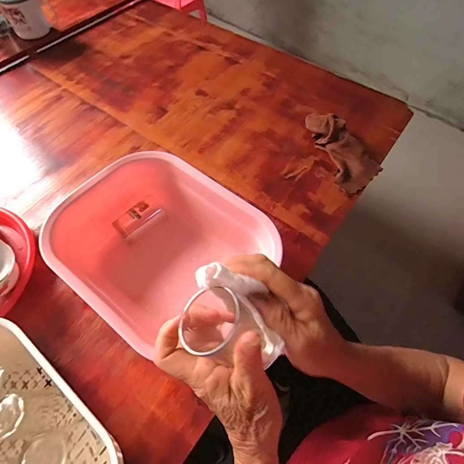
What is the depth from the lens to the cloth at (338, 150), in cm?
61.6
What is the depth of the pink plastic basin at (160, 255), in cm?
45.2
